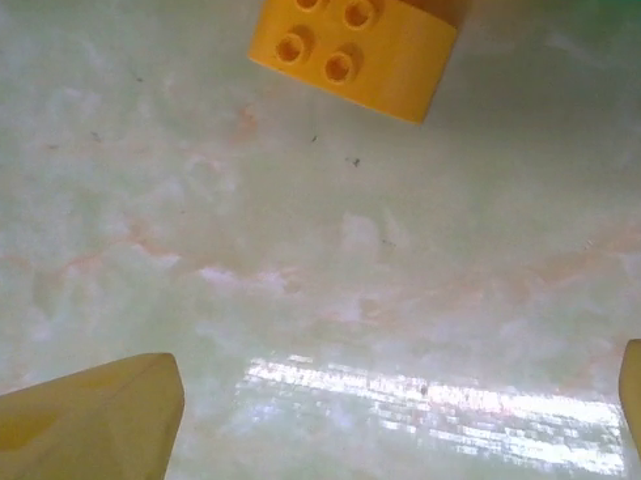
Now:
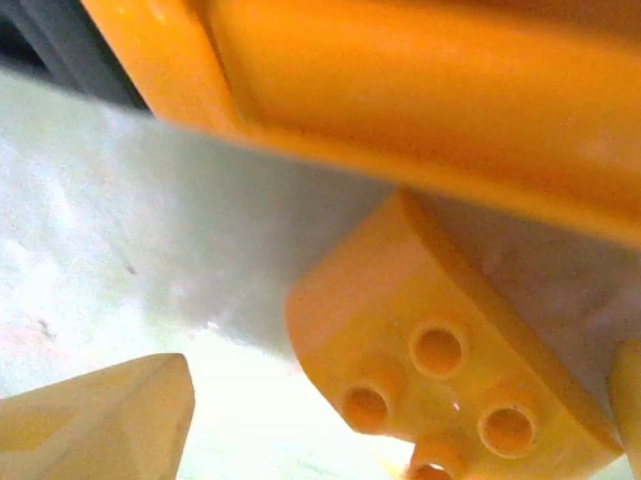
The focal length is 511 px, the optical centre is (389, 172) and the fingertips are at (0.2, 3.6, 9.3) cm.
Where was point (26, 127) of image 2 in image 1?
[67, 13]
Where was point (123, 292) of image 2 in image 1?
[137, 95]
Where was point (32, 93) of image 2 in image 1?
out of view
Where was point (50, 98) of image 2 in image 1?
out of view
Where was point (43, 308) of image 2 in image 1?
[93, 124]
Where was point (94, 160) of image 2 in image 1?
[107, 19]
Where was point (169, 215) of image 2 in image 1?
[155, 37]
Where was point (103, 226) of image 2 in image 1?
[119, 59]
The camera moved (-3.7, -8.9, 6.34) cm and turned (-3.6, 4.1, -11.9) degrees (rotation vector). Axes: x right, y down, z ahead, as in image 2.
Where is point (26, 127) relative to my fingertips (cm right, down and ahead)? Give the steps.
Same point in image 1: (67, 13)
Lens distortion: small
Corrected for the turn = (67, 13) rotated by (3.6, -4.1, 11.9) degrees = (51, -104)
Disparity in y = -104 - 127 = -231 px
Pixels from centre = -104 - 172 = -276 px
Depth = (focal length * move down - pixels from centre * move ahead) / disparity = (511 * (-8.9) - (-276) * 6.34) / (-231) = (-4547.9 - (-1749.84)) / (-231) = -2798.06 / (-231) = 12.1 cm
Right of the camera = (x - centre x) * depth / focal length = (26 - 389) * 12.1 / 511 = -8.6 cm
Down from the camera = (y - centre y) * depth / focal length = (127 - 172) * 12.1 / 511 = -1.1 cm
Offset = (right, down, depth) - fingertips = (-8.6, -1.1, 12.1) - (0.2, 3.6, 9.3) = (-8.8, -4.7, 2.8) cm
Would the fingertips close on that exact spot? no
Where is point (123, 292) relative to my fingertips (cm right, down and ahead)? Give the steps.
Same point in image 1: (137, 95)
Lens distortion: small
Corrected for the turn = (137, 95) rotated by (3.6, -4.1, 11.9) degrees = (112, 1)
Disparity in y = 1 - 292 = -291 px
Pixels from centre = 1 - 172 = -171 px
Depth = (focal length * move down - pixels from centre * move ahead) / disparity = (511 * (-8.9) - (-171) * 6.34) / (-291) = (-4547.9 - (-1084.14)) / (-291) = -3463.76 / (-291) = 11.9 cm
Right of the camera = (x - centre x) * depth / focal length = (123 - 389) * 11.9 / 511 = -6.2 cm
Down from the camera = (y - centre y) * depth / focal length = (292 - 172) * 11.9 / 511 = 2.8 cm
Offset = (right, down, depth) - fingertips = (-6.2, 2.8, 11.9) - (0.2, 3.6, 9.3) = (-6.4, -0.8, 2.6) cm
Would the fingertips close on that exact spot? no
